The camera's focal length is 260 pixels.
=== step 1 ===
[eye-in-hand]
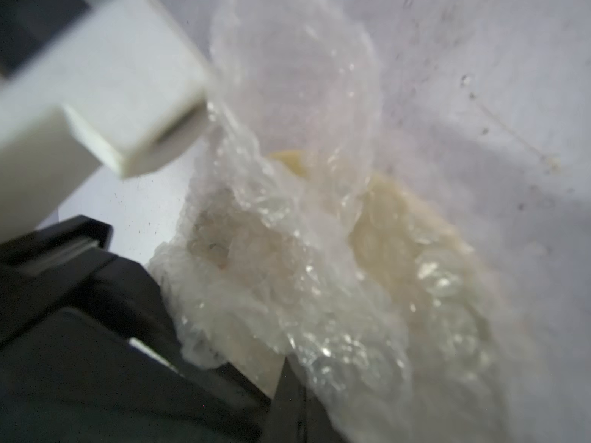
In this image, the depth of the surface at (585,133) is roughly 56 millimeters.
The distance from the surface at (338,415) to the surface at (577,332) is 61 millimeters.
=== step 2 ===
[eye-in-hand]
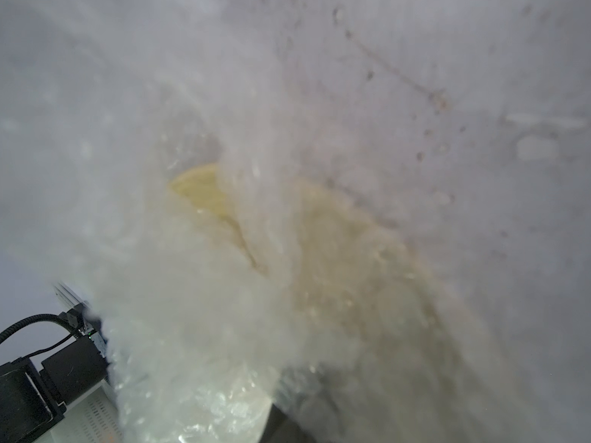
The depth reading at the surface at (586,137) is 43 millimeters.
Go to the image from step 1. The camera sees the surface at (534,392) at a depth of 65 millimeters.
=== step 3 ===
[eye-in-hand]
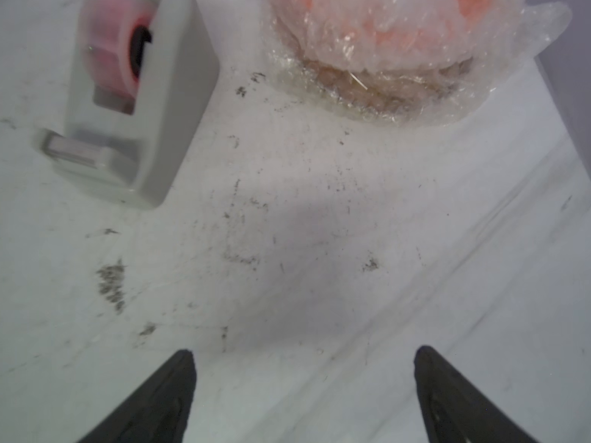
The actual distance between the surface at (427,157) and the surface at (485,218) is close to 61 millimeters.
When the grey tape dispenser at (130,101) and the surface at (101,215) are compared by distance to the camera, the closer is the grey tape dispenser at (130,101).
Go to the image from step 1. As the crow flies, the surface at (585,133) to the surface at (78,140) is 116 millimeters.
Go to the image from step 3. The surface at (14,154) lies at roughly 164 millimeters from the camera.
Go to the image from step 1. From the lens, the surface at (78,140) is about 60 millimeters away.
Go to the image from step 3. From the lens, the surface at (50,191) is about 162 millimeters away.
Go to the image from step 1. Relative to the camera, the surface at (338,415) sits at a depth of 69 millimeters.
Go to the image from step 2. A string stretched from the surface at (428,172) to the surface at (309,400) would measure 63 millimeters.
